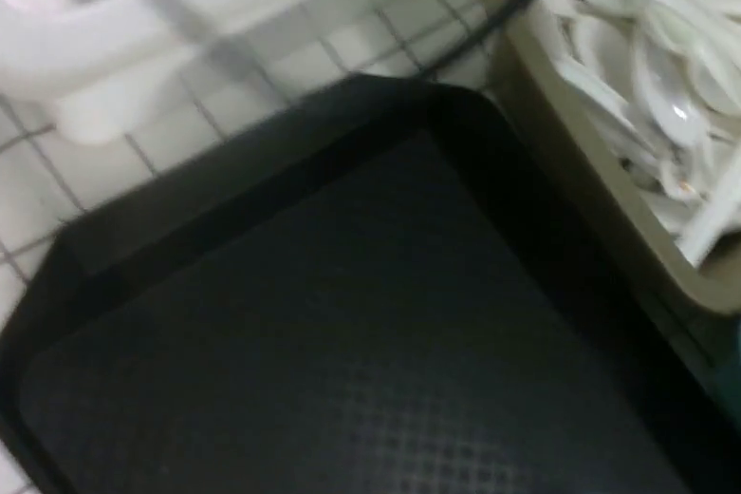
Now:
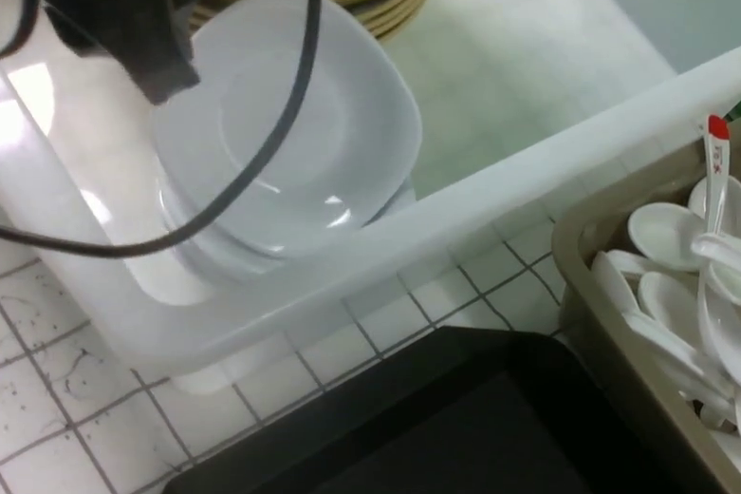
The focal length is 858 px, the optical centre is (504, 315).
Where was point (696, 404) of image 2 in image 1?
[626, 162]
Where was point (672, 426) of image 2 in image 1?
[602, 187]
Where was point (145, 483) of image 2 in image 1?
[35, 237]
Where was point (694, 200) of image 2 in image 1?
out of view
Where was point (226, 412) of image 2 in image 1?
[119, 164]
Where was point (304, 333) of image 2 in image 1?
[201, 78]
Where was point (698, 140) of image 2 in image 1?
out of view
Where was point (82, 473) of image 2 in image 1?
out of view
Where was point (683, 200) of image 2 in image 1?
out of view
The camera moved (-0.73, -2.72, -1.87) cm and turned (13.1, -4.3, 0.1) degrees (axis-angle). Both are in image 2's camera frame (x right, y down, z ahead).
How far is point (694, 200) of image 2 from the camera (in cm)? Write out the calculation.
In image 1: out of view, so can't triangulate
Estimated depth ~ 52.1 cm
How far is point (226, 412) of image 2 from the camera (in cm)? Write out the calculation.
In image 1: (119, 164)
Lens distortion: small
Without the rotation = (119, 164) rotated by (-13.1, 4.3, -0.1) degrees = (199, 364)
Parallax in y = 364 - 412 = -48 px
Pixels from centre = 364 - 315 = 49 px
Depth = (focal length * move down - pixels from centre * move ahead) / parallax = (858 * (-2.72) - 49 * (-1.87)) / (-48) = (-2333.76 - (-91.63)) / (-48) = -2242.13 / (-48) = 46.7 cm
